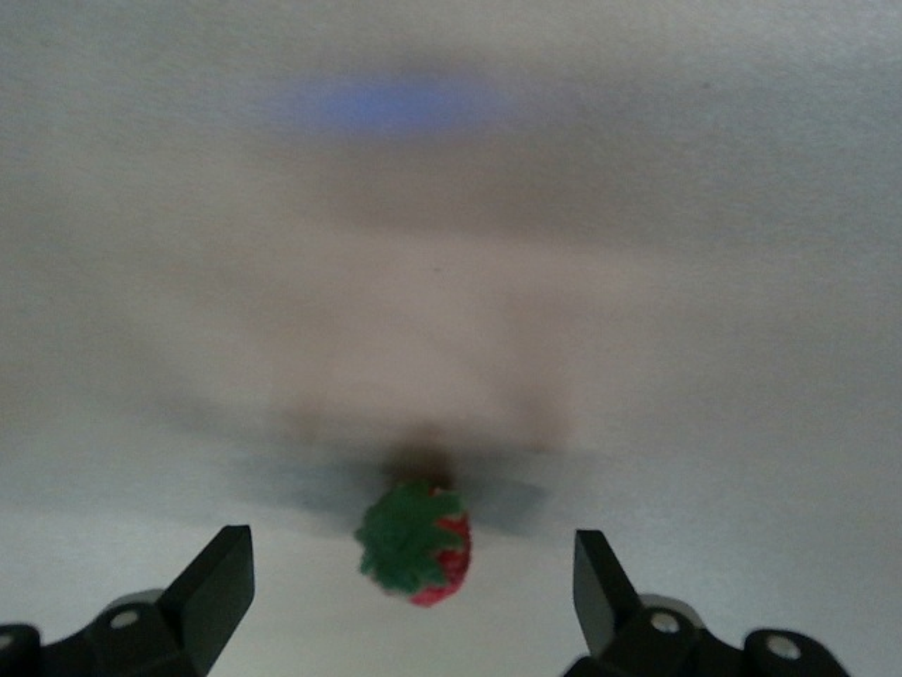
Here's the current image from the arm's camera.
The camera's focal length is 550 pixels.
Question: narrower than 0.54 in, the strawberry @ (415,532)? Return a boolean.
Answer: False

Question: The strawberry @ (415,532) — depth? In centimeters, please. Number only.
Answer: 14.5

